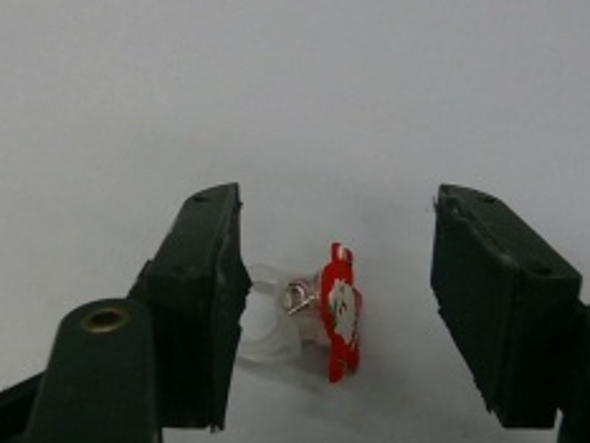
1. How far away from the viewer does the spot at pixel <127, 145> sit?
15.5 cm
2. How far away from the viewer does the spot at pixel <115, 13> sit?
17.9 cm
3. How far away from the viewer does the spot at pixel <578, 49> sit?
16.7 cm
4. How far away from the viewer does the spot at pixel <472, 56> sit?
16.7 cm
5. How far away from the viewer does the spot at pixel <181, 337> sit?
7.3 cm
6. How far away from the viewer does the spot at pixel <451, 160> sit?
15.0 cm
